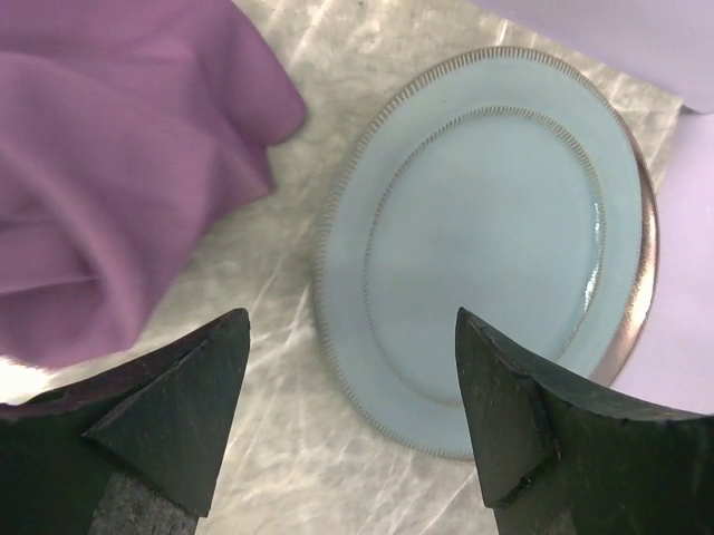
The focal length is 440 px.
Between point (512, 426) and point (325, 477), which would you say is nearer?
point (512, 426)

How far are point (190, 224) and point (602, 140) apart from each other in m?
0.229

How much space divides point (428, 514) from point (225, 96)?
0.920 feet

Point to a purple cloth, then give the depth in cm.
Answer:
[102, 167], 12.3 cm

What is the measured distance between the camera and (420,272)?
0.235 metres

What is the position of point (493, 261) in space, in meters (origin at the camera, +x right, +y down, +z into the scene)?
(0.073, -0.003, 0.253)

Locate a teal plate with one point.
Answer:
[491, 234]

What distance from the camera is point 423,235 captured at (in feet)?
0.759

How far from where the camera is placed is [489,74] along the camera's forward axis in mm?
211

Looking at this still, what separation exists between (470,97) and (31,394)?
24.4 cm

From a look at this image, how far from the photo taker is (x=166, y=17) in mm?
145

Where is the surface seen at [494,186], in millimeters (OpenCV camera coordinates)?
(71, -44, 241)

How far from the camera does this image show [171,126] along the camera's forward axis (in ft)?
0.441

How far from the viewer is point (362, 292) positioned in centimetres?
21.3

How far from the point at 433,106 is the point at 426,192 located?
0.043 meters

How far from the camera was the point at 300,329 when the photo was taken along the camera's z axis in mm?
234

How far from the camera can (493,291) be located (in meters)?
0.257

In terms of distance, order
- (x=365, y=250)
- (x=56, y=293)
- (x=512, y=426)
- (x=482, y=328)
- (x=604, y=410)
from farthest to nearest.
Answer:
(x=365, y=250) → (x=56, y=293) → (x=482, y=328) → (x=512, y=426) → (x=604, y=410)

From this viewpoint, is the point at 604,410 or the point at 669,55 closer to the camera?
the point at 604,410
